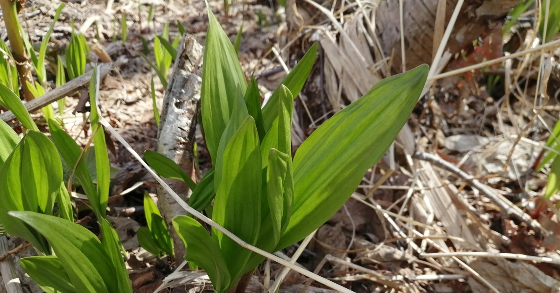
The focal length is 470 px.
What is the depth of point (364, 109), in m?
0.30
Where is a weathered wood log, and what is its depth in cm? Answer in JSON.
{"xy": [179, 129], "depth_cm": 40.2}
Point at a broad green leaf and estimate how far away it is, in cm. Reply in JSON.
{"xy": [348, 150], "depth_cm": 29.7}
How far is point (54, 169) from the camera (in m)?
0.32
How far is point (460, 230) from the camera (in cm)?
54.5
